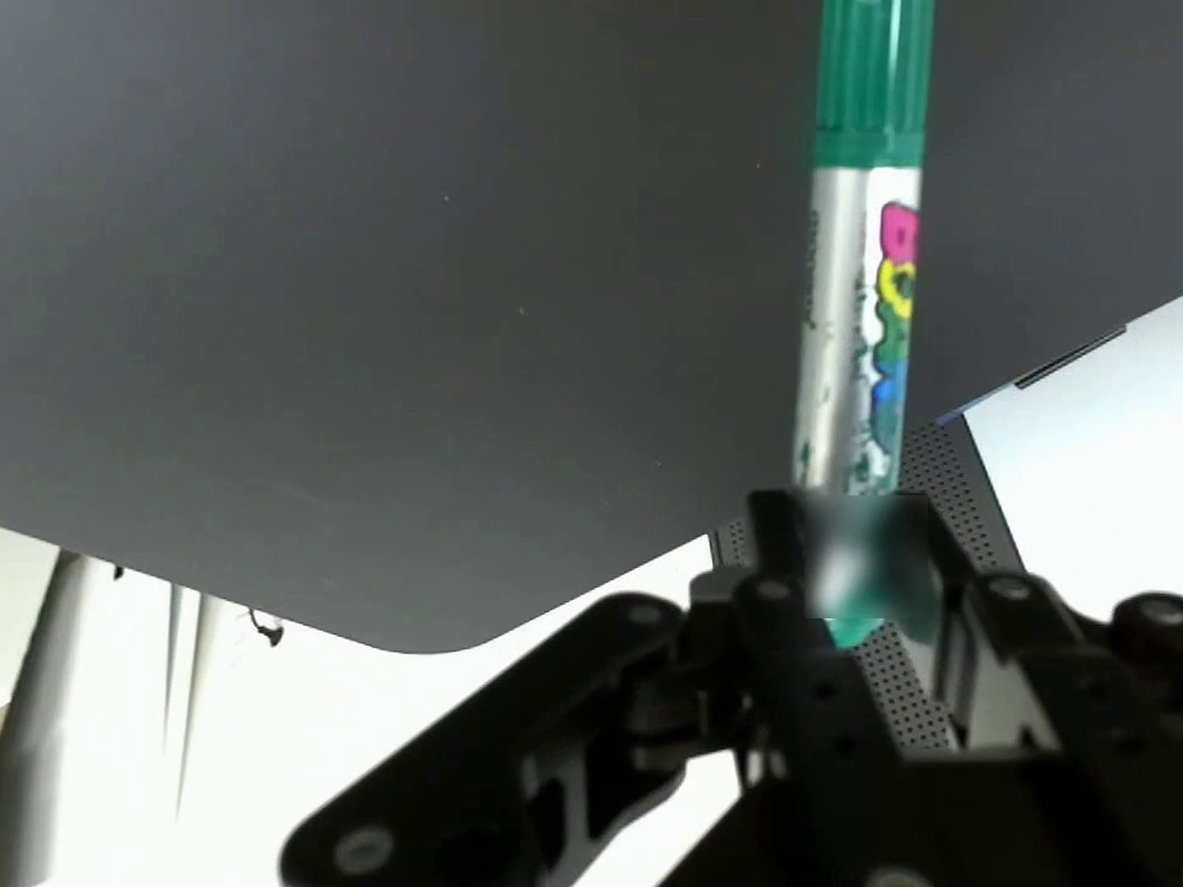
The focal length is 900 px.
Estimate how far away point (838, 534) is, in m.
0.158
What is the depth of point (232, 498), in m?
0.448
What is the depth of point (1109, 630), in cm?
12.5
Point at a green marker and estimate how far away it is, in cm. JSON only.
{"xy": [871, 94], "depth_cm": 14.3}
